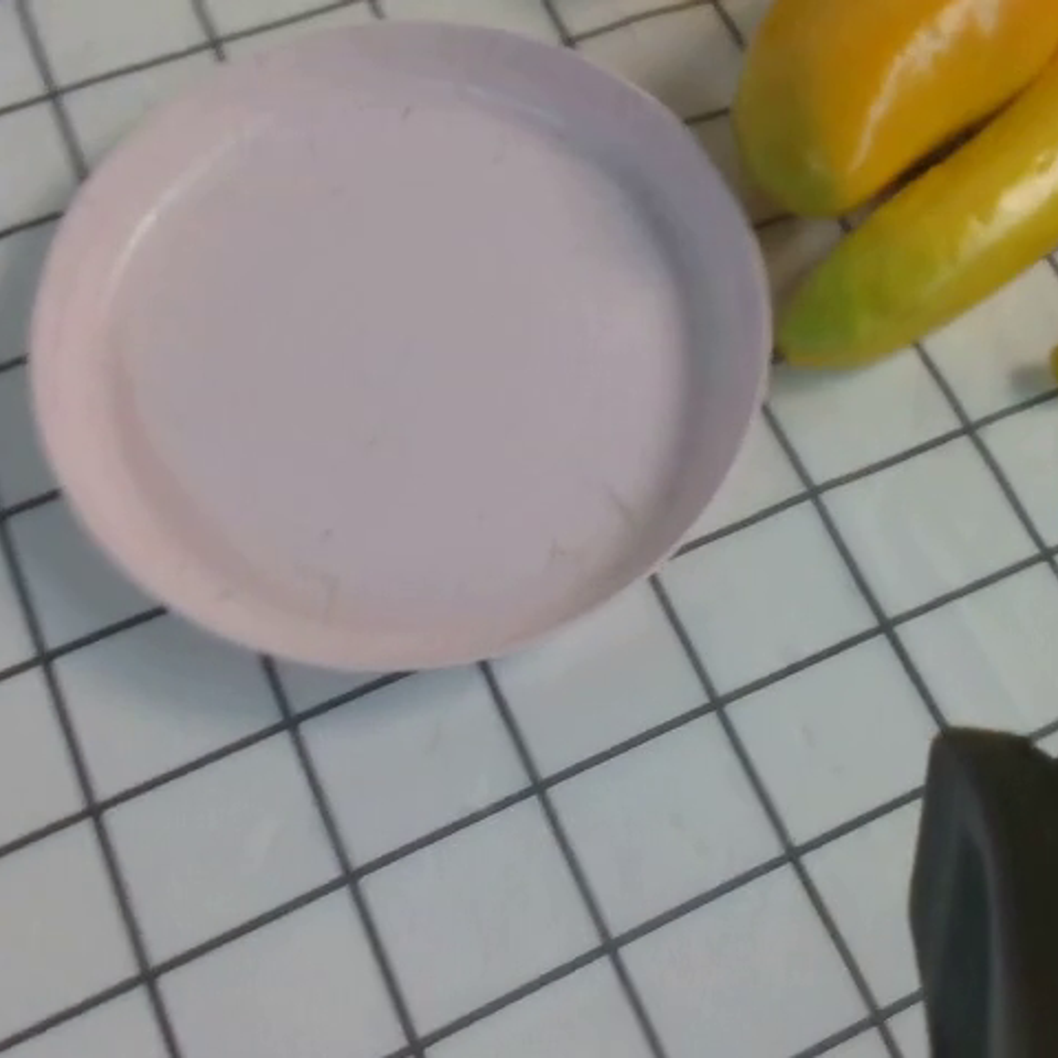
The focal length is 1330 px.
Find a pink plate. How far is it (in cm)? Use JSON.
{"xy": [386, 329], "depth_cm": 34.6}
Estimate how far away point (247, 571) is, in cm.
32.1
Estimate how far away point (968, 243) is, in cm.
33.0
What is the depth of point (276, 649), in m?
0.308
